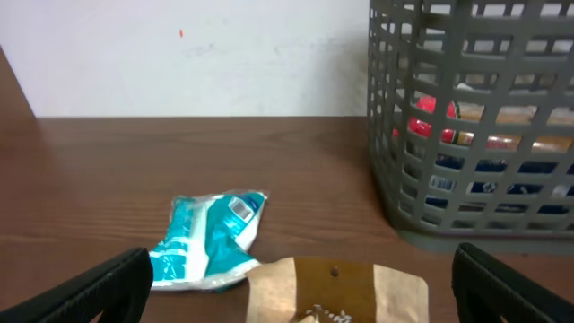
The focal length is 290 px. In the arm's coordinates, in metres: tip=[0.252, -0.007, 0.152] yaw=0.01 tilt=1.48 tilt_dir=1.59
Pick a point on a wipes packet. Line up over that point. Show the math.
Wipes packet: at (202, 260)
Where the gripper would land: below the image
Gap right in the image ≈ -0.077 m
Gap up in the image ≈ 0.109 m
Image right, in the arm's axes = (cos(yaw), sin(yaw)) = (cos(0.01), sin(0.01)) = (1.000, 0.010)
Image up, in the arm's axes = (-sin(yaw), cos(yaw)) = (-0.010, 1.000)
Move = gap right × image right + gap up × image up = -0.077 × (1.000, 0.010) + 0.109 × (-0.010, 1.000) = (-0.078, 0.108) m
Target = tip + move = (0.252, -0.007) + (-0.078, 0.108) = (0.174, 0.101) m
Distance to move = √((-0.078)² + 0.108²) = 0.133 m
Lined up to begin with (within 0.02 m)? 0.133 ≥ 0.02, so no
